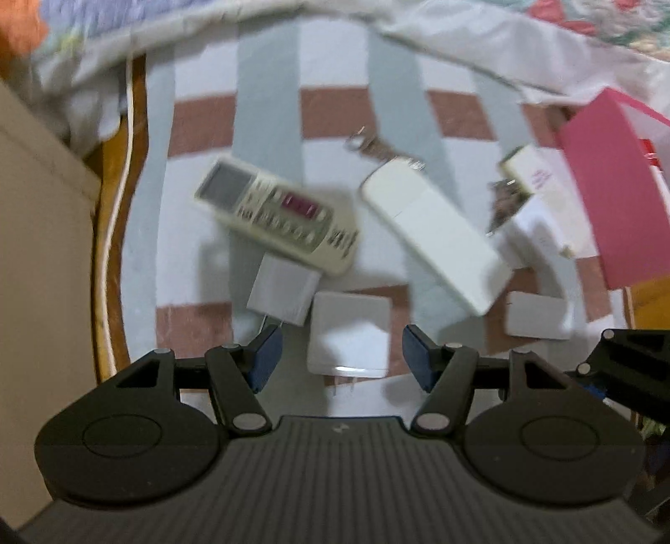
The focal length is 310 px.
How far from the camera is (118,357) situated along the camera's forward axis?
0.20 m

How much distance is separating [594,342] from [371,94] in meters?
0.35

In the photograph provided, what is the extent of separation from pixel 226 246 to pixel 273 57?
199mm

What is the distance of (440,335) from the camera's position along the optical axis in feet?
0.76

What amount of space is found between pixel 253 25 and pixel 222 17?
0.05 metres

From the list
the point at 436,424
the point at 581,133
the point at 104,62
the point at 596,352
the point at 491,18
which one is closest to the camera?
the point at 436,424

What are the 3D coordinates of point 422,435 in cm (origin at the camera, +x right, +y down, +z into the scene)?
(1.8, 3.9, 5.9)

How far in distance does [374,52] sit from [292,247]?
23.5cm

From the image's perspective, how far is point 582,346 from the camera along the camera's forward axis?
0.24 m

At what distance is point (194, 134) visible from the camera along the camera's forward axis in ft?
0.85

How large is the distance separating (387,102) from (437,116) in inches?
2.09

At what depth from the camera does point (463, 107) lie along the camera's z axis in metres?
0.30

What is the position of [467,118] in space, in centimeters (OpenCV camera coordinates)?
(13.8, -15.0, 29.2)

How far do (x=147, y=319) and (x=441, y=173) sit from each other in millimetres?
285

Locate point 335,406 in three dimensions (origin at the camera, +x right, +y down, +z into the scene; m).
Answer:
(-0.002, 0.109, 0.212)

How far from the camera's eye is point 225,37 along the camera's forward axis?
24.2 centimetres

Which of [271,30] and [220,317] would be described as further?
[271,30]

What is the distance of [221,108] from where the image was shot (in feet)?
0.88

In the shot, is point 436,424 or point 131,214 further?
point 131,214

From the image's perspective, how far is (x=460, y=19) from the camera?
24.0cm

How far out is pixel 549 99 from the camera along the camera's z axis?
302 mm

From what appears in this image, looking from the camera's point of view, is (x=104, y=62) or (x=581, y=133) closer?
(x=104, y=62)

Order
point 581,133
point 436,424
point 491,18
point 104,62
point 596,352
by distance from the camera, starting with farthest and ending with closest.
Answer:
point 581,133 > point 491,18 > point 104,62 > point 596,352 > point 436,424
